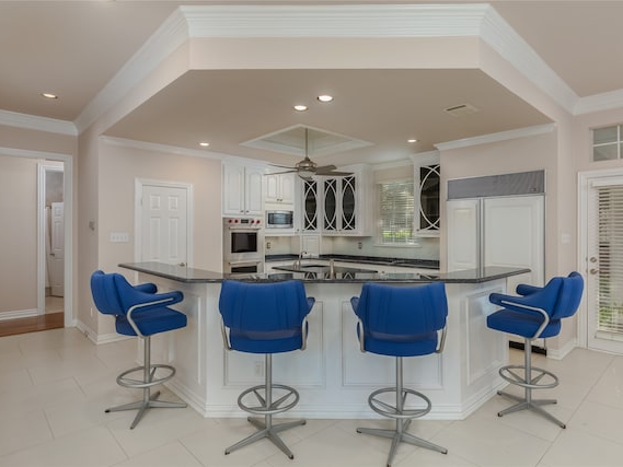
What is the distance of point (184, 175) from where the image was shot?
506 cm

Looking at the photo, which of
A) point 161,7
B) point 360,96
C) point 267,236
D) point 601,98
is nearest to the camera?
point 161,7

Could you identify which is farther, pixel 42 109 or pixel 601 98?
pixel 42 109

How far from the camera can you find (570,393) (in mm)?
2878

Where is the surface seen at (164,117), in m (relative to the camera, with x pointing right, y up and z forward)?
(-1.42, 1.13, 3.57)

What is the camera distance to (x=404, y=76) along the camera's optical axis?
99.7 inches

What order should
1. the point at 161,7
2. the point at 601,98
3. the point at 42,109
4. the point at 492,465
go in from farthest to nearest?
the point at 42,109
the point at 601,98
the point at 161,7
the point at 492,465

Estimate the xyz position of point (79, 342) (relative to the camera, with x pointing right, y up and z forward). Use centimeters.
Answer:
(-274, -130, 440)

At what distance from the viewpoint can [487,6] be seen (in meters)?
2.30

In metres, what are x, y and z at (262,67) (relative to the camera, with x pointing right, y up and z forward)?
(-0.33, 1.13, 2.47)

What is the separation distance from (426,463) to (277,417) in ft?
3.46

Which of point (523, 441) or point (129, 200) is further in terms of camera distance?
point (129, 200)

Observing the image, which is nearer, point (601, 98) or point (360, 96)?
point (360, 96)

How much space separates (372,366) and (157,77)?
2.79 metres

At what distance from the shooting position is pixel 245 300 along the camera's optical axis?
6.88 feet

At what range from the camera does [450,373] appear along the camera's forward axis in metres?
2.55

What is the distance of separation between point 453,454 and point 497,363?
1136 mm

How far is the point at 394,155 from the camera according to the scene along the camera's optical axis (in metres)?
5.37

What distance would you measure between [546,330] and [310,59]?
250 centimetres

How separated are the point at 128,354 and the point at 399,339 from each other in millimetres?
3179

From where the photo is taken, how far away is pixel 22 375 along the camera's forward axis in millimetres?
3439

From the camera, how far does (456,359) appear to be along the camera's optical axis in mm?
2549

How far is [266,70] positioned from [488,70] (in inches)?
61.4
